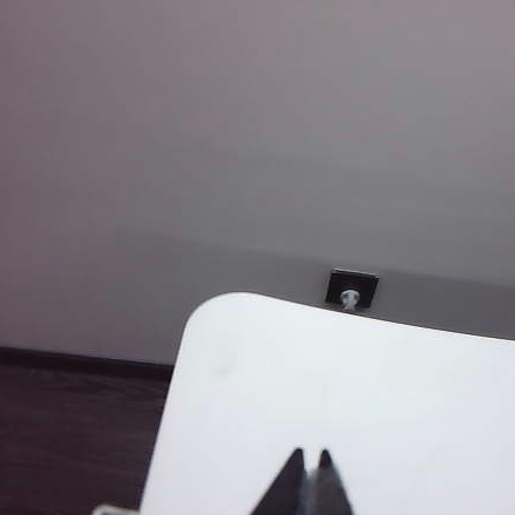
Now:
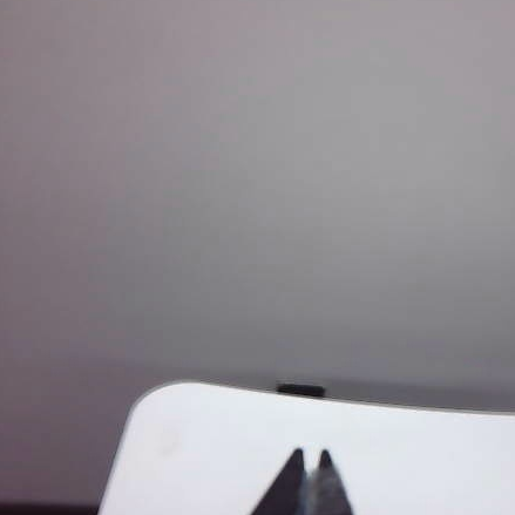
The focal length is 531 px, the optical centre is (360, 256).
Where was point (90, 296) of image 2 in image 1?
[141, 172]
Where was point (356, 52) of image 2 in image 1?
out of view
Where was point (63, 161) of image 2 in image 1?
[102, 21]
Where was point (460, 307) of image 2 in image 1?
out of view
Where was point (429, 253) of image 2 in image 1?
[508, 147]
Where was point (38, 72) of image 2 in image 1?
out of view
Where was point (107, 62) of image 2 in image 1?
out of view
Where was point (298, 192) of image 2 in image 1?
[364, 69]
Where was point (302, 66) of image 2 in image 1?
out of view
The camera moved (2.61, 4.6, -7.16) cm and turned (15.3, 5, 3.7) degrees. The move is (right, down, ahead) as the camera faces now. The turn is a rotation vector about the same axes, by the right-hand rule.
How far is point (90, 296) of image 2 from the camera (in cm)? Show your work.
Match in image 1: (141, 172)
Lens distortion: small
Corrected for the turn = (141, 172) rotated by (-15.3, -5, -3.7) degrees = (85, 331)
Shift in y = 331 − 296 = 35 px
Pixels from centre = 331 − 256 = 75 px
Depth = (focal length × move down − pixels from centre × move ahead) / shift = (531 × 4.6 − 75 × (-7.16)) / 35 = (2442.6 − (-537)) / 35 = 2979.6 / 35 = 85.1 cm
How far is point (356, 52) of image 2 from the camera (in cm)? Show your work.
Match in image 1: out of view, so can't triangulate
Depth ≈ 70.7 cm
